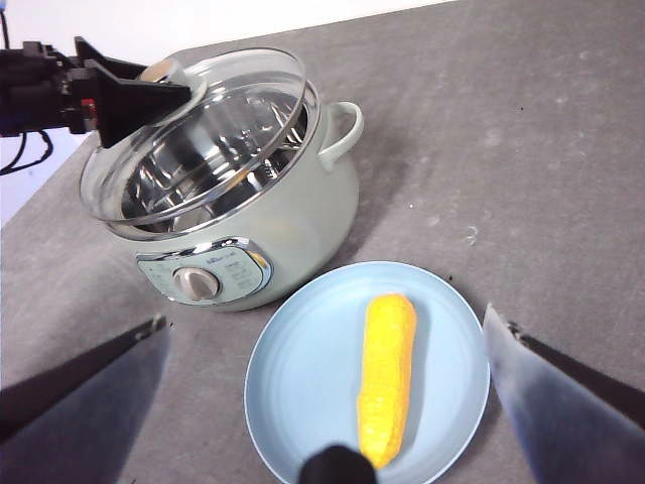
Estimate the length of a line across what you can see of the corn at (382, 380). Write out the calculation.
Real span ≈ 3.7 cm
Edges: (361, 379), (410, 383)
Span in pixels = √((410 − 361)² + (383 − 379)²) = 49 px
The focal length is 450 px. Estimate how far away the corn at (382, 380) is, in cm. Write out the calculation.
Depth = focal length × real span / span in pixels = 450 × 3.7 / 49 = 34.0 cm
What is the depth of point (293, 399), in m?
0.38
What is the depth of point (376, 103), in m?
0.63
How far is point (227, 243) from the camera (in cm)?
37.4
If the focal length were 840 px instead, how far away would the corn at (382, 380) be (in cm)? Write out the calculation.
Depth = focal length × real span / span in pixels = 840 × 3.7 / 49 = 63.4 cm
